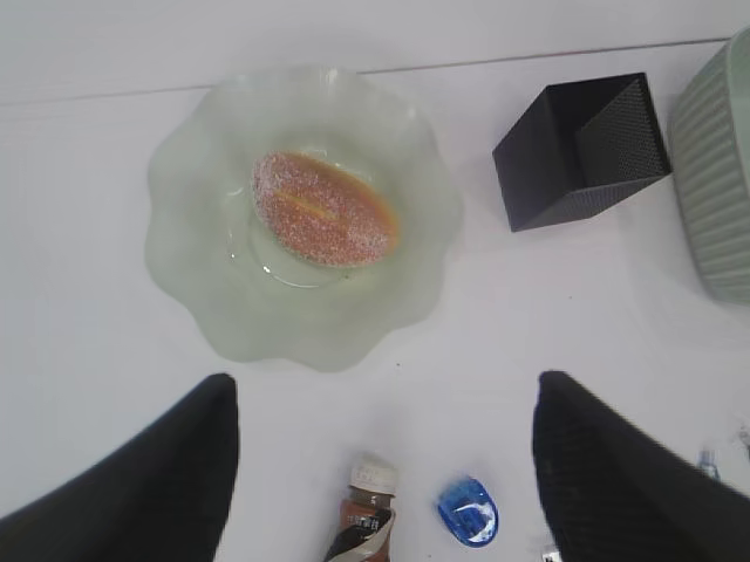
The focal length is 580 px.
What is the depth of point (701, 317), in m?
0.473
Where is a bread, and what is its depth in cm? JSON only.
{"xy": [321, 211], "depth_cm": 38.9}
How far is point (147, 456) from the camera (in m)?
0.085
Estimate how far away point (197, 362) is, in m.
0.425
